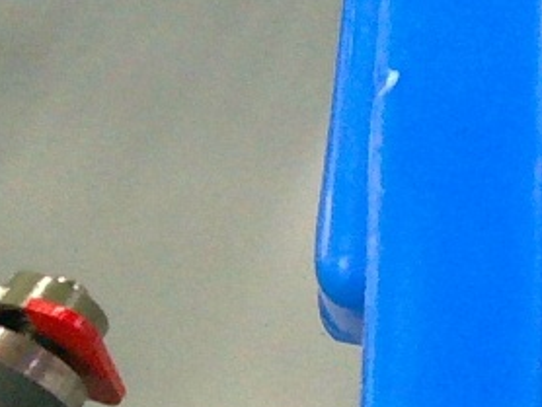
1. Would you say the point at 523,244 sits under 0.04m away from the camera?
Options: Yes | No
No
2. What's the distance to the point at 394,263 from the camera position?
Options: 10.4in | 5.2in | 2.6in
2.6in
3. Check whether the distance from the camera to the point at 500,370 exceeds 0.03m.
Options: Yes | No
Yes
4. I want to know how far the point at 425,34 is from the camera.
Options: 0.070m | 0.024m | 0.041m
0.070m
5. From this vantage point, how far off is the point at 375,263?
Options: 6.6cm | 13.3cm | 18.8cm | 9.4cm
6.6cm
